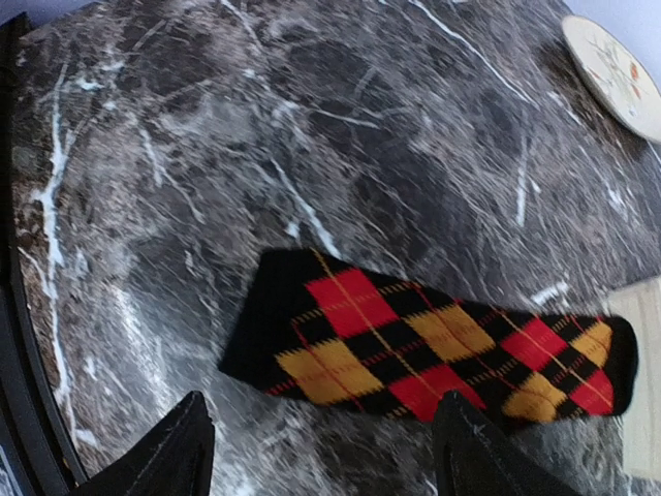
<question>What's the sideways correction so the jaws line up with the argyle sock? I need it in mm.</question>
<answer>63 right</answer>
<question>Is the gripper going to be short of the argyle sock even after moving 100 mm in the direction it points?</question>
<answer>nope</answer>
